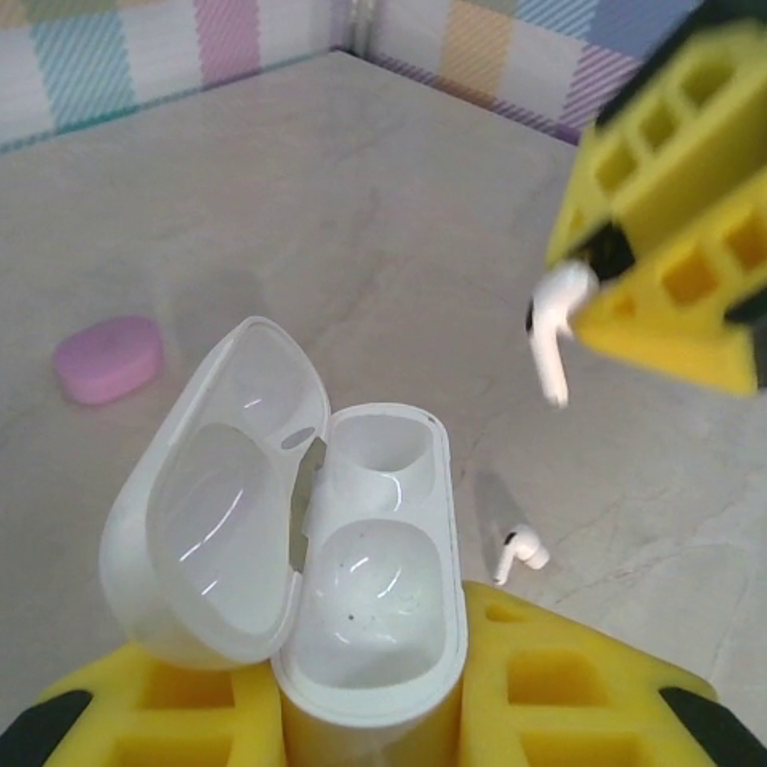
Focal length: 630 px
Compared with the pink case near <109, 358>, the charging case near <371, 577> sits to the right in the photo.
toward the charging case near <371, 577>, the camera-relative depth direction for the pink case near <109, 358>: closer
The answer for where the pink case near <109, 358> is vertically in the image relative to the charging case near <371, 577> is up.
